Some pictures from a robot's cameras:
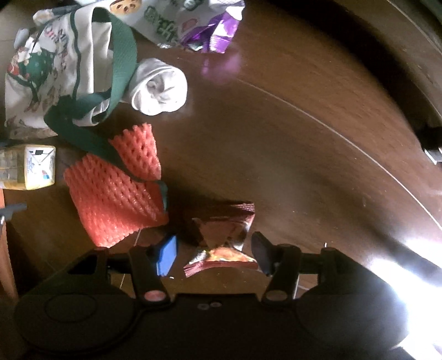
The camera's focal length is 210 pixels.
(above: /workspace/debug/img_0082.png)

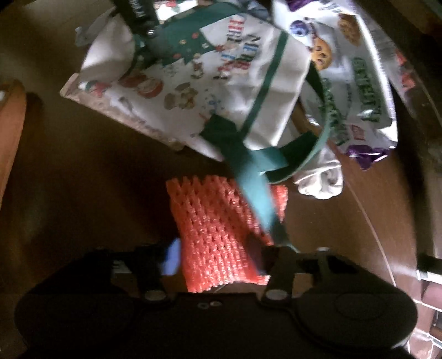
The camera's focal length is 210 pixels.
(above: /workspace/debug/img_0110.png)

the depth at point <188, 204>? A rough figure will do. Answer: It's about 0.13 m away.
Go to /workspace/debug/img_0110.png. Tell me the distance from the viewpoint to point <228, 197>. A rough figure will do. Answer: 0.13 m from the camera.
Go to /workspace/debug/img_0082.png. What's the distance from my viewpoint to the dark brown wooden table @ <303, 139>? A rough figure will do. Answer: That's 0.17 m.
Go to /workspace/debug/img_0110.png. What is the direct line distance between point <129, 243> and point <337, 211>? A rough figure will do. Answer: It's about 0.21 m.
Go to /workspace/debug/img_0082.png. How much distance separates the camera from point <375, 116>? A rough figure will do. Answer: Somewhere near 0.16 m.
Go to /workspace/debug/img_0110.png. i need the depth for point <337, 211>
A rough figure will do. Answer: Close to 0.20 m.
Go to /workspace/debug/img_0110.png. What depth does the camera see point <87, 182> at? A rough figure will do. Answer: Estimated at 0.15 m.
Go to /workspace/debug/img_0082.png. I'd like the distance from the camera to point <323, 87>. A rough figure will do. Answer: It's 0.16 m away.
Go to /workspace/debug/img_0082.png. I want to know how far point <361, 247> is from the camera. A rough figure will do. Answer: It's 0.18 m away.
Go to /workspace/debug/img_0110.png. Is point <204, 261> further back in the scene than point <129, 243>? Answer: no
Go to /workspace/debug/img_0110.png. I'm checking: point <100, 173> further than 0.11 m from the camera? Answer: yes
